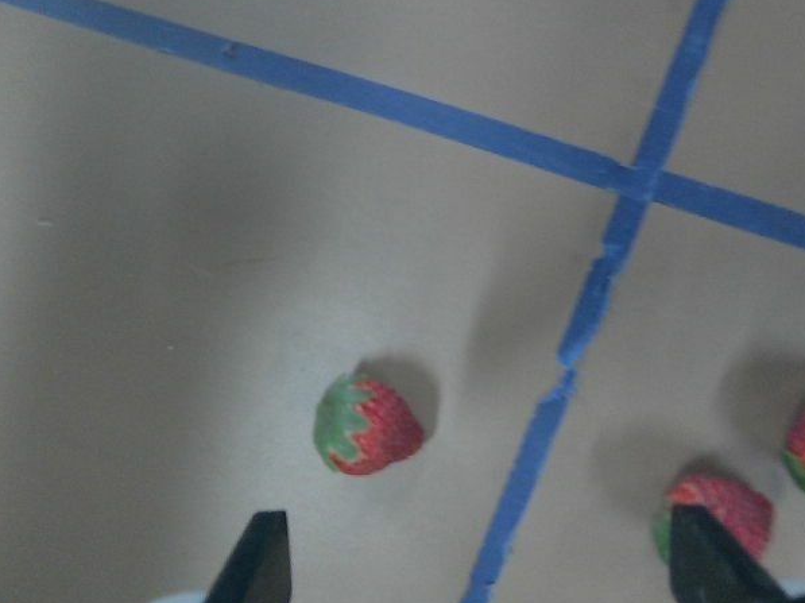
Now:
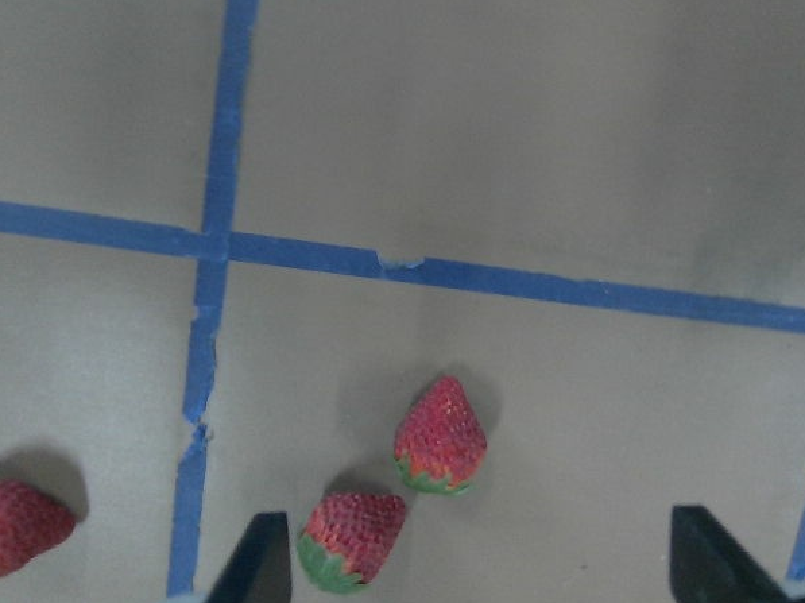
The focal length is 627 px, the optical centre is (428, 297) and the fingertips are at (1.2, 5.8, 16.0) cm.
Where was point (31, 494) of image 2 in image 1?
[402, 401]
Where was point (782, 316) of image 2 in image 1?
out of view
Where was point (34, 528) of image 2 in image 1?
[401, 434]
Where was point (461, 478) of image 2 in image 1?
out of view
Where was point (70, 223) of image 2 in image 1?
[502, 137]
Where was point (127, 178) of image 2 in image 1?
[571, 98]
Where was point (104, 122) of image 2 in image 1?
[565, 35]
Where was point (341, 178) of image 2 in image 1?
[799, 131]
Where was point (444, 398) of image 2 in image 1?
out of view
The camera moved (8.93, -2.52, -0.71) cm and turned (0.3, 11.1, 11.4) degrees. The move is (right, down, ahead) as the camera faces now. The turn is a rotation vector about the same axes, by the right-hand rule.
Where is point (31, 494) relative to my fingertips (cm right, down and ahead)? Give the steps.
Match in image 1: (402, 401)
Lens distortion: small
With the camera's turn undone = (402, 401) rotated by (-0.3, -11.1, -11.4) degrees = (301, 422)
Disparity in x = 301 - 31 = 270 px
Pixels from centre = 301 - 428 = -127 px
Depth = (focal length * move right - pixels from centre * move ahead) / disparity = (627 * 8.93 - (-127) * (-0.71)) / 270 = (5599.11 - 90.17) / 270 = 5508.94 / 270 = 20.4 cm
Right of the camera = (x - centre x) * depth / focal length = (31 - 428) * 20.4 / 627 = -12.9 cm
Down from the camera = (y - centre y) * depth / focal length = (494 - 297) * 20.4 / 627 = 6.4 cm
Offset = (right, down, depth) - fingertips = (-12.9, 6.4, 20.4) - (1.2, 5.8, 16.0) = (-14.1, 0.6, 4.4) cm
If I closed now, would that point be between the fingertips? no
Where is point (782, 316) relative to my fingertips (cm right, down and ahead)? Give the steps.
Match in image 1: out of view, so can't triangulate
Depth by eye ~ 23.3 cm
Right of the camera = (x - centre x) * depth / focal length = (782 - 428) * 23.3 / 627 = 13.2 cm
Down from the camera = (y - centre y) * depth / focal length = (316 - 297) * 23.3 / 627 = 0.7 cm
Offset = (right, down, depth) - fingertips = (13.2, 0.7, 23.3) - (1.2, 5.8, 16.0) = (12.0, -5.1, 7.3) cm
If I closed now, would that point be between the fingertips? no
